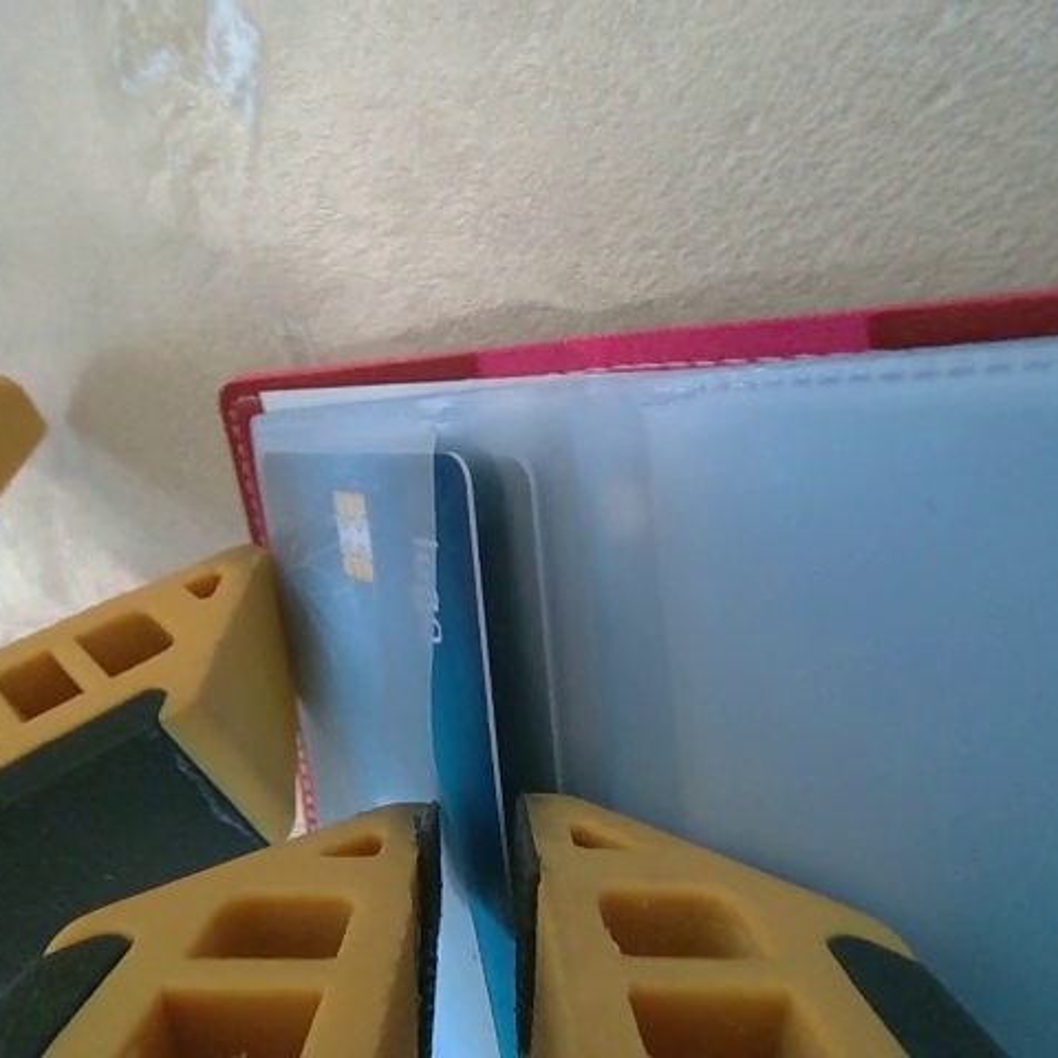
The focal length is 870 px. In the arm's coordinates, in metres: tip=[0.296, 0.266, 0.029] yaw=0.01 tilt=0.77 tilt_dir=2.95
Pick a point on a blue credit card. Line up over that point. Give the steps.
Blue credit card: pixel (461, 598)
Going straight down, the gripper lands at: (502, 820)
Gap right in the image ≈ -0.009 m
Gap up in the image ≈ 0.023 m
Image right, in the arm's axes = (cos(yaw), sin(yaw)) = (cos(0.01), sin(0.01)) = (1.000, 0.010)
Image up, in the arm's axes = (-sin(yaw), cos(yaw)) = (-0.010, 1.000)
Move = gap right × image right + gap up × image up = -0.009 × (1.000, 0.010) + 0.023 × (-0.010, 1.000) = (-0.009, 0.023) m
New position = tip + move = (0.296, 0.266) + (-0.009, 0.023) = (0.287, 0.289) m
Distance to move = √((-0.009)² + 0.023²) = 0.025 m
Lined up before the move (within 0.02 m)? 0.025 ≥ 0.02, so no
